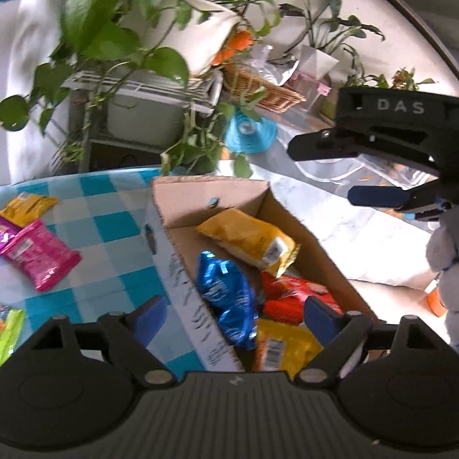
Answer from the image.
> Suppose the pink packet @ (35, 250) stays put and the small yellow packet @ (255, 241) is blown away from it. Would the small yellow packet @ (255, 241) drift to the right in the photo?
Yes.
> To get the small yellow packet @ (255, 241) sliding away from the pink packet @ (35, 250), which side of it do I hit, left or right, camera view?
Left.
